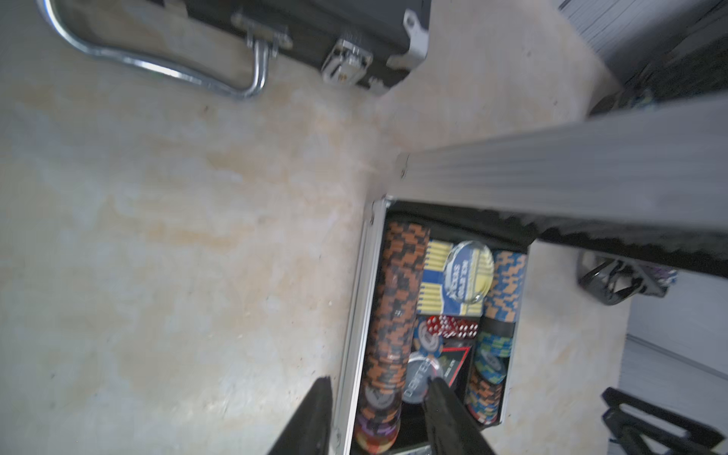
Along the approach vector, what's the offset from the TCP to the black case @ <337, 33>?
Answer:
roughly 5.2in
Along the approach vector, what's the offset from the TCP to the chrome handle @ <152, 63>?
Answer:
roughly 4.4in
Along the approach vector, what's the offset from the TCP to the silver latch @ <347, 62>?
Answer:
roughly 5.5in
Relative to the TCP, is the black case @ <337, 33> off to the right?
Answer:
no
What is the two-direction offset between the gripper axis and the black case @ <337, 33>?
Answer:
left: 0.7in and up: 4.7in
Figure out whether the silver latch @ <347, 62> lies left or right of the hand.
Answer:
left
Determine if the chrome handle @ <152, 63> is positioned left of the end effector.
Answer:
yes
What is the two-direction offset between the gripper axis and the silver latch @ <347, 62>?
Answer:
left: 0.5in and up: 4.2in
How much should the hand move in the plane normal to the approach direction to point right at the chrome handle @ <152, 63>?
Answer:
left: 5.0in and up: 4.1in
